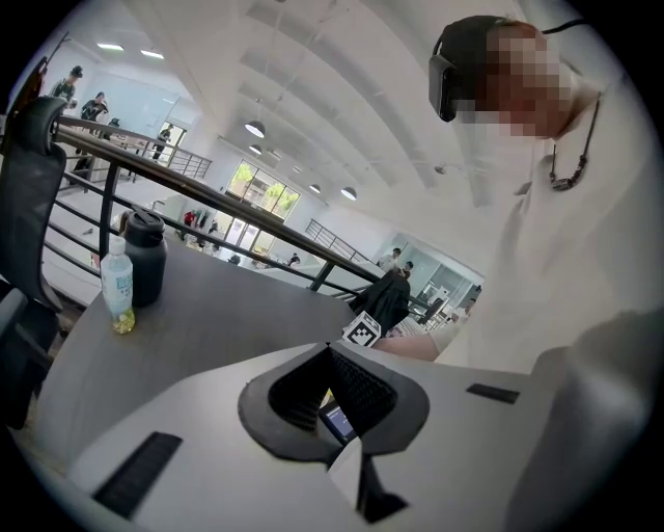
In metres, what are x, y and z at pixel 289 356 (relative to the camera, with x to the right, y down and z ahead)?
(-0.024, 0.053, 0.082)

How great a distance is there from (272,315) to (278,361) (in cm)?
57.4

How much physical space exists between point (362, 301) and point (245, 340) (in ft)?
3.110

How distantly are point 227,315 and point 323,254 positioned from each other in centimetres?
71.4

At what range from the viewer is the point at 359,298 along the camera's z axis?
1241mm

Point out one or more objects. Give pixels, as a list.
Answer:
- clear bottle (118, 284)

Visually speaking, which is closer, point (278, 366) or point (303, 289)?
point (278, 366)

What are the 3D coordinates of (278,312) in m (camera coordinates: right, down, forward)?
(-0.224, 0.196, 0.629)

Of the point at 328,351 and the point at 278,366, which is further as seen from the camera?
the point at 328,351

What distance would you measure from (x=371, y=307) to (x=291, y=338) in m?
0.791

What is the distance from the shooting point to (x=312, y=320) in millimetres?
728

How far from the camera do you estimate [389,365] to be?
74 millimetres

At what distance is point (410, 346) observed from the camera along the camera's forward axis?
33.5cm

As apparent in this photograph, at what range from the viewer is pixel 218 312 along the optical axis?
17.05 inches

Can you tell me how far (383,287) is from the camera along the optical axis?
121.4cm

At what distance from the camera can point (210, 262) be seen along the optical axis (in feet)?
1.980

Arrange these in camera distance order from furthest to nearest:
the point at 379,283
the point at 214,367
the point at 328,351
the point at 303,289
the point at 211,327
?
the point at 379,283
the point at 303,289
the point at 211,327
the point at 214,367
the point at 328,351

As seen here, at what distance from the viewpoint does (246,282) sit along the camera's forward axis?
2.181 feet
